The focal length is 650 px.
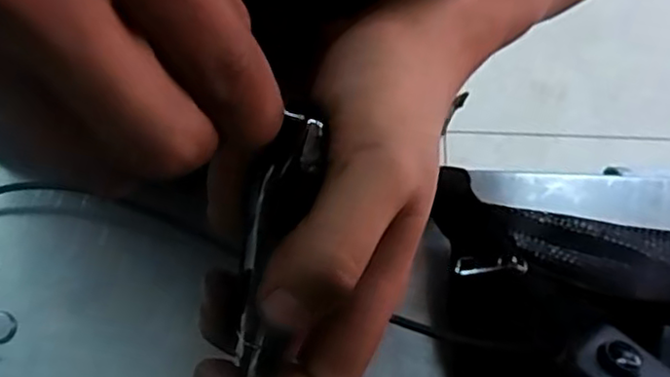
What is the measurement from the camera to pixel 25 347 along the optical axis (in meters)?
0.399

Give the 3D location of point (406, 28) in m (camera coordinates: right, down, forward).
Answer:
(0.021, -0.049, 0.204)

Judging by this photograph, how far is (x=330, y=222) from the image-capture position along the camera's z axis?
169 mm

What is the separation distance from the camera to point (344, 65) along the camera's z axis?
0.635 feet

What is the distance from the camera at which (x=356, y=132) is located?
17.7 centimetres

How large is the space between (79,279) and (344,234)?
0.306m

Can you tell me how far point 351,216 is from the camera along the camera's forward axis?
0.169 metres

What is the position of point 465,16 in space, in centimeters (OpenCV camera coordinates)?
(4.2, -5.6, 21.9)

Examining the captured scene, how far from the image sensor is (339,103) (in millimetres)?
184

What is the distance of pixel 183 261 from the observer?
0.420m

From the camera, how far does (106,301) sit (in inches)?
16.22

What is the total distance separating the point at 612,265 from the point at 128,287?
29.2 centimetres

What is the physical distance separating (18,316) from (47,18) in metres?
0.341

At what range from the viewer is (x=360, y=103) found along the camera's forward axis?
181 millimetres

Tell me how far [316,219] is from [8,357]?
31.7cm

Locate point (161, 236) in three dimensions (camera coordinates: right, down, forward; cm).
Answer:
(-11.7, 3.2, 42.5)
